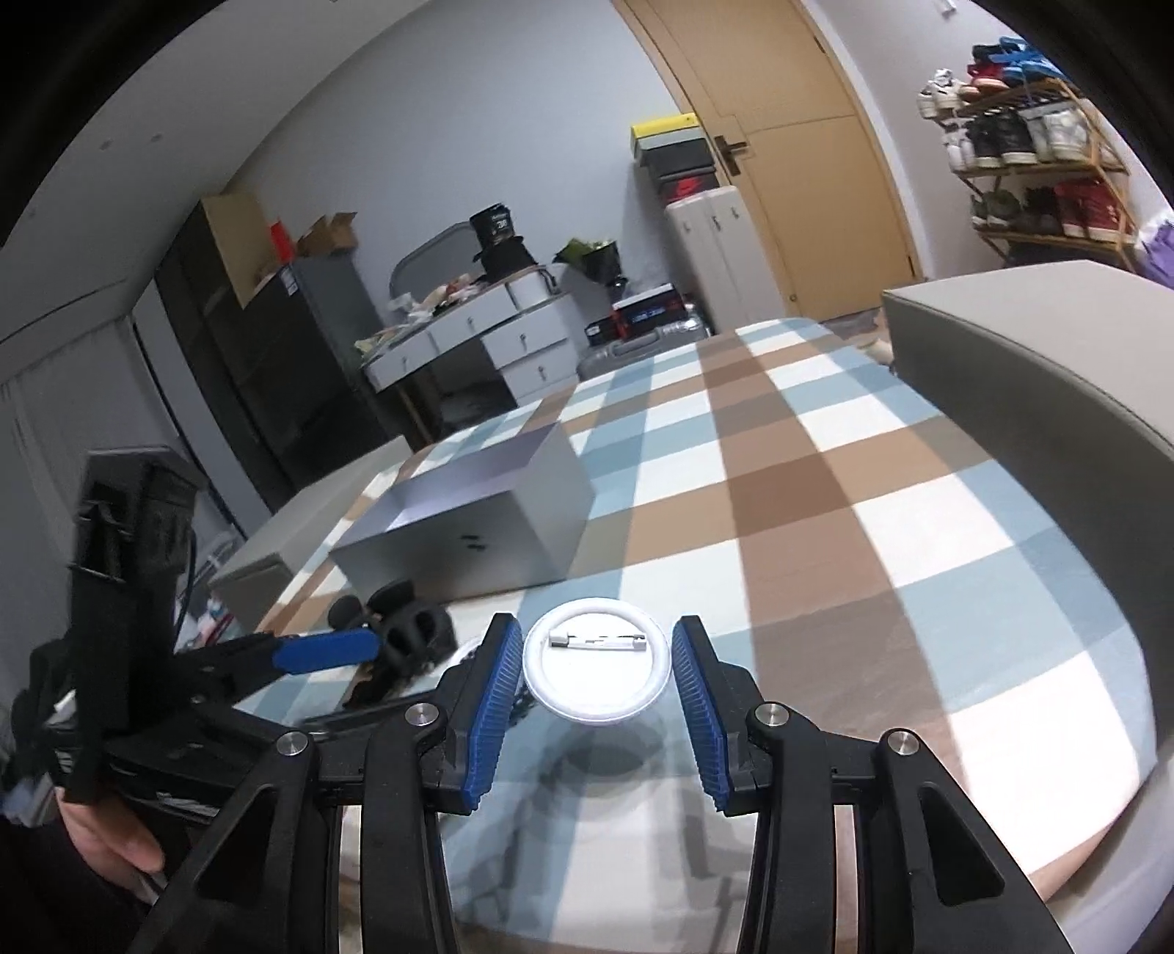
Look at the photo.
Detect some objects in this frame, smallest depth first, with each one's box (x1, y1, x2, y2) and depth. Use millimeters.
- gray open box: [331, 424, 594, 602], 244 mm
- silver suitcase: [577, 316, 710, 381], 1487 mm
- white drawer cabinet: [483, 295, 583, 369], 1687 mm
- brown cardboard box: [297, 212, 358, 256], 1760 mm
- white drawer cabinet: [502, 341, 578, 399], 1774 mm
- white drawer cabinet: [365, 332, 438, 390], 1809 mm

